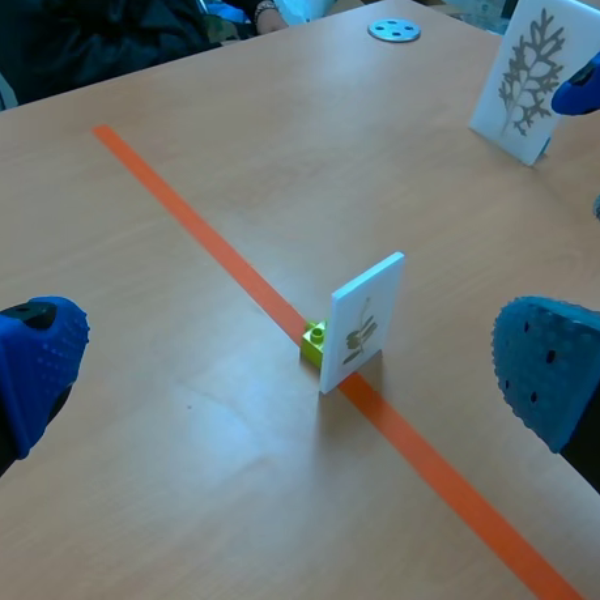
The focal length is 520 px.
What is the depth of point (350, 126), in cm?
53.9
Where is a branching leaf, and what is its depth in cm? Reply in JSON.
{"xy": [533, 71], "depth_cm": 47.7}
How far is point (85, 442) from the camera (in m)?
0.319
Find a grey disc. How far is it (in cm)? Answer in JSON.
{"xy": [392, 32], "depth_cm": 67.5}
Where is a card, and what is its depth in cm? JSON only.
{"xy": [366, 318], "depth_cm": 32.1}
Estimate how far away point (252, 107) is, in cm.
56.0
